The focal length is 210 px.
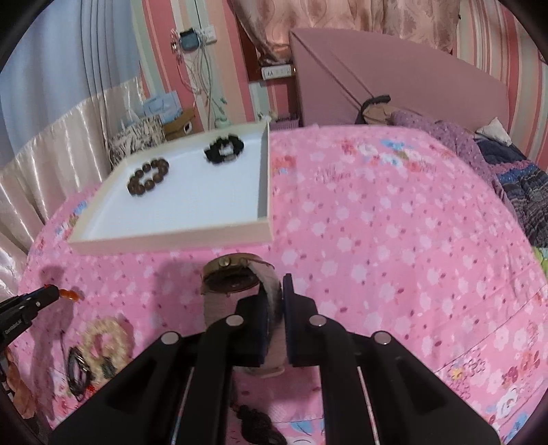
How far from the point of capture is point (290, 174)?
10.76 inches

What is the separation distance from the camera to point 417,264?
16.0 cm

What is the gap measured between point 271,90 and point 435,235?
1051 mm

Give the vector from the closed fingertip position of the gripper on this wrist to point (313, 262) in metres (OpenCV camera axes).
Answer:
(0.034, -0.002, 0.055)

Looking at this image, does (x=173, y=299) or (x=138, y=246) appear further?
(x=138, y=246)

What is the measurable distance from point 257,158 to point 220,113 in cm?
86.8

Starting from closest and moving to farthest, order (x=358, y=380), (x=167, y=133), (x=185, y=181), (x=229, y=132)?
(x=358, y=380), (x=185, y=181), (x=229, y=132), (x=167, y=133)

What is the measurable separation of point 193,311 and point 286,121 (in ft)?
3.34

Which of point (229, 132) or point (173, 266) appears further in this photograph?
point (229, 132)

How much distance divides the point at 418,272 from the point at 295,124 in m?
0.98

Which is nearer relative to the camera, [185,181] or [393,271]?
[393,271]

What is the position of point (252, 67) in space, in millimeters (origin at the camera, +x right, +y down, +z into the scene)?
(-107, -778, 828)

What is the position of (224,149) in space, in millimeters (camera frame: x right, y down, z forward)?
(-88, -133, 351)

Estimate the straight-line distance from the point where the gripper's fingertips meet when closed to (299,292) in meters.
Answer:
0.05

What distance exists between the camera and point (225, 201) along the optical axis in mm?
260

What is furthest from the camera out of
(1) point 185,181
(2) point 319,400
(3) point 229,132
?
(3) point 229,132

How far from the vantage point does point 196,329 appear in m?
0.16

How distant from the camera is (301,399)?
110 mm

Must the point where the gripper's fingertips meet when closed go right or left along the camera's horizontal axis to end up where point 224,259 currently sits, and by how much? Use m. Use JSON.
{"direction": "left", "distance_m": 0.029}

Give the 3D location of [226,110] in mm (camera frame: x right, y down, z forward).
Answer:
(-254, -602, 982)

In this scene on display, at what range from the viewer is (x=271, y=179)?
0.899ft

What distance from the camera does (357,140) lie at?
313 mm

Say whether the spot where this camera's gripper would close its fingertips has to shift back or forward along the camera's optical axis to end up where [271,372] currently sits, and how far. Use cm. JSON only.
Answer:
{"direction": "back", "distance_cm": 2.8}

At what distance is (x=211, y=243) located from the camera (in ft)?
0.68

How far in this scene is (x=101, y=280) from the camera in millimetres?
199

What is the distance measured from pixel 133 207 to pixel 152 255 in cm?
12.7

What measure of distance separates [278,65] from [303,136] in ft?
2.57
